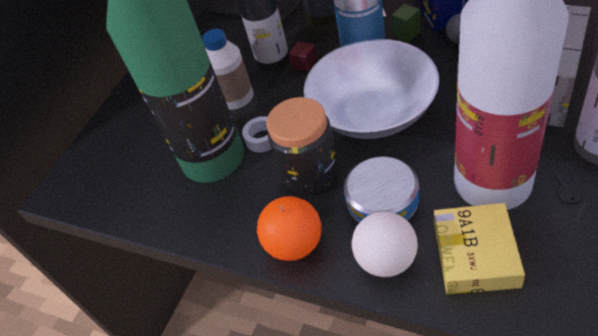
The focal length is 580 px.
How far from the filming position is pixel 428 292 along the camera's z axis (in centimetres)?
59.9

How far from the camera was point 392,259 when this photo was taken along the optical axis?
1.884 ft

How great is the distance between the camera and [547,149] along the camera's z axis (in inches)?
27.00

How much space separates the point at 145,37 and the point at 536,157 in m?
0.417

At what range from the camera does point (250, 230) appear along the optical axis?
0.691 metres

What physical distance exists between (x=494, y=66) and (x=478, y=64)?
15 millimetres

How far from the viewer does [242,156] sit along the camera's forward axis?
30.13 inches

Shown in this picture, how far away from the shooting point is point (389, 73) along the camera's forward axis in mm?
795

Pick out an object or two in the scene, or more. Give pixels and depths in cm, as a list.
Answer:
- bottle [262, 22]: 80.3 cm
- ball [385, 244]: 57.2 cm
- jar [303, 145]: 64.0 cm

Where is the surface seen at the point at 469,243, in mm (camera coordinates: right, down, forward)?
(176, 78, 595)

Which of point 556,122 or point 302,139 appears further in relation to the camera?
point 556,122

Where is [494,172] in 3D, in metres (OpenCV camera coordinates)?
(0.203, 0.005, 0.595)

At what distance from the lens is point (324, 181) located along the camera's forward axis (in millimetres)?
692

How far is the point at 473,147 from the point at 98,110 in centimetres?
57.5

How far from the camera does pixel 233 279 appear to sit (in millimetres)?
680

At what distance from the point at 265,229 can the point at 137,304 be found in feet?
2.235

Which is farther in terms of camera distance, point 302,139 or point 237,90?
point 237,90
